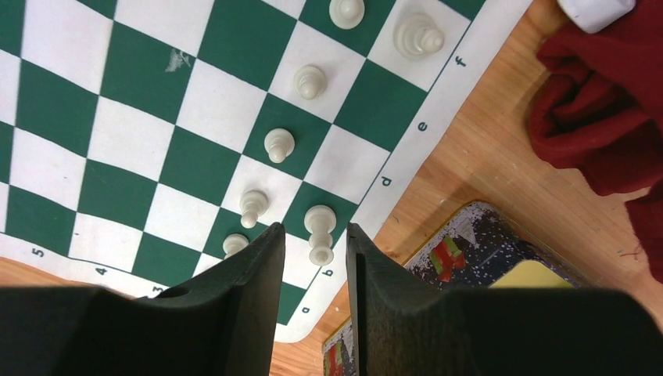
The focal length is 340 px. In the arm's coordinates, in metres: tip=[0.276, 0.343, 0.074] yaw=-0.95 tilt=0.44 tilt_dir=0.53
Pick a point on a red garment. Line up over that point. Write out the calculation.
Red garment: pixel (597, 111)
Spot straight below the gripper: (314, 184)
Offset right in the picture ≈ 0.129 m
Offset up in the picture ≈ 0.048 m
Picture right, in the arm's axes = (cos(yaw), sin(yaw)) = (cos(-0.95), sin(-0.95)) = (0.582, -0.813)
Picture up, in the arm's axes = (-sin(yaw), cos(yaw)) = (0.813, 0.582)
Move = offset right × picture right + offset up × picture up = 0.129 × (0.582, -0.813) + 0.048 × (0.813, 0.582) = (0.114, -0.077) m
Target = tip + move = (0.276, 0.343) + (0.114, -0.077) = (0.390, 0.266) m
Distance to move = √(0.114² + (-0.077)²) = 0.138 m
Lined up before the move (within 0.02 m)? 0.138 ≥ 0.02, so no
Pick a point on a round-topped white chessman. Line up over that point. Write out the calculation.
Round-topped white chessman: pixel (420, 35)
Spot straight below the gripper: (314, 184)
Offset right in the picture ≈ 0.051 m
Offset up in the picture ≈ 0.079 m
Picture right, in the arm's axes = (cos(yaw), sin(yaw)) = (cos(-0.95), sin(-0.95)) = (0.582, -0.813)
Picture up, in the arm's axes = (-sin(yaw), cos(yaw)) = (0.813, 0.582)
Move = offset right × picture right + offset up × picture up = 0.051 × (0.582, -0.813) + 0.079 × (0.813, 0.582) = (0.094, 0.005) m
Target = tip + move = (0.276, 0.343) + (0.094, 0.005) = (0.370, 0.348) m
Distance to move = √(0.094² + 0.005²) = 0.094 m
Lined up before the move (within 0.02 m)? 0.094 ≥ 0.02, so no
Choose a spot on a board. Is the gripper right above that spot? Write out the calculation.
Board: pixel (148, 90)
Spot straight below the gripper: (314, 184)
Offset right in the picture ≈ -0.081 m
Offset up in the picture ≈ 0.055 m
Picture right, in the arm's axes = (cos(yaw), sin(yaw)) = (cos(-0.95), sin(-0.95)) = (0.582, -0.813)
Picture up, in the arm's axes = (-sin(yaw), cos(yaw)) = (0.813, 0.582)
Move = offset right × picture right + offset up × picture up = -0.081 × (0.582, -0.813) + 0.055 × (0.813, 0.582) = (-0.002, 0.098) m
Target = tip + move = (0.276, 0.343) + (-0.002, 0.098) = (0.274, 0.441) m
Distance to move = √((-0.002)² + 0.098²) = 0.098 m
Lined up (within 0.02 m)? 0.098 ≥ 0.02, so no
